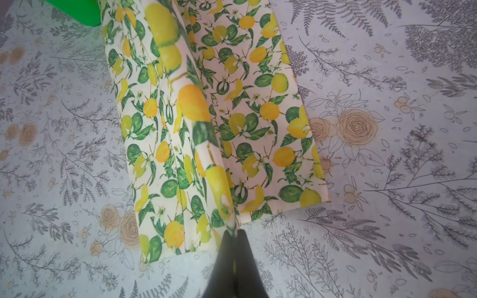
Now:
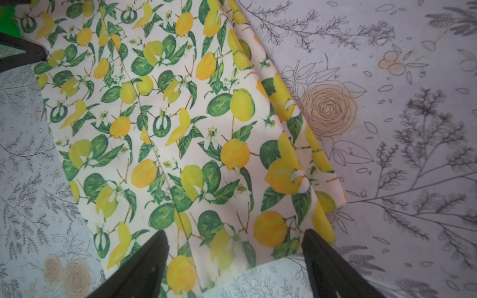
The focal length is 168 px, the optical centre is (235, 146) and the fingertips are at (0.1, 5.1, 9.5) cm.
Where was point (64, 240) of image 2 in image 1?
[124, 194]
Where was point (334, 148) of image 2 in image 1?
[359, 153]
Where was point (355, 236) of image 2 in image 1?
[368, 213]
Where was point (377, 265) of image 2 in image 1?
[381, 234]
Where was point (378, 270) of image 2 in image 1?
[381, 237]
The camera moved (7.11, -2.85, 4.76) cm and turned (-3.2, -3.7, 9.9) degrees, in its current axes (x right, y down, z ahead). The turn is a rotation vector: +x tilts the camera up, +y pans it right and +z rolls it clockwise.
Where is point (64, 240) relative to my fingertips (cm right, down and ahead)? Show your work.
In image 1: (124, 194)
Lens distortion: small
Without the rotation = (124, 194) rotated by (3.2, 3.7, -9.9) degrees = (149, 199)
Shift in x = 149 - 64 = 85 px
Pixels from centre = 149 - 235 = -86 px
Depth = (focal length × move right - pixels from centre × move ahead) / shift = (168 × 7.11 - (-86) × 4.76) / 85 = (1194.48 - (-409.36)) / 85 = 1603.84 / 85 = 18.9 cm
Right of the camera ≈ -19.4 cm
Down from the camera ≈ 10.0 cm
Offset = (right, down, depth) - fingertips = (-19.4, 10.0, 18.9) - (0.1, 5.1, 9.5) = (-19.5, 4.9, 9.4) cm
Would closing now pinch that exact spot? no
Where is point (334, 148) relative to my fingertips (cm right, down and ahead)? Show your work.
In image 1: (359, 153)
Lens distortion: small
Without the rotation = (359, 153) rotated by (3.2, 3.7, -9.9) degrees = (375, 120)
Shift in x = 375 - 334 = 41 px
Pixels from centre = 375 - 235 = 140 px
Depth = (focal length × move right - pixels from centre × move ahead) / shift = (168 × 7.11 - 140 × 4.76) / 41 = (1194.48 - 666.4) / 41 = 528.08 / 41 = 12.9 cm
Right of the camera = (x - centre x) × depth / focal length = (334 - 235) × 12.9 / 168 = 7.6 cm
Down from the camera = (y - centre y) × depth / focal length = (148 - 146) × 12.9 / 168 = 0.2 cm
Offset = (right, down, depth) - fingertips = (7.6, 0.2, 12.9) - (0.1, 5.1, 9.5) = (7.5, -4.9, 3.4) cm
Would closing now pinch that exact spot? no
